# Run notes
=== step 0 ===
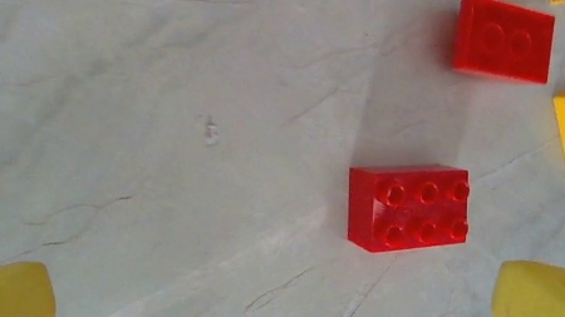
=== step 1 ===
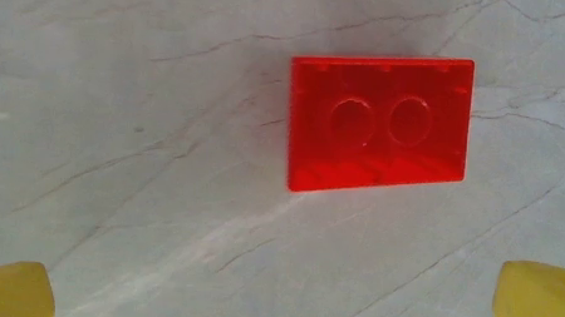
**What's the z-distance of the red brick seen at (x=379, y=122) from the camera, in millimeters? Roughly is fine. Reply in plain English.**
The camera depth at the red brick seen at (x=379, y=122) is 121 mm.

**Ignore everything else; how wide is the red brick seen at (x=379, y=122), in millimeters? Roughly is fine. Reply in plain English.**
The red brick seen at (x=379, y=122) has a width of 32 mm.

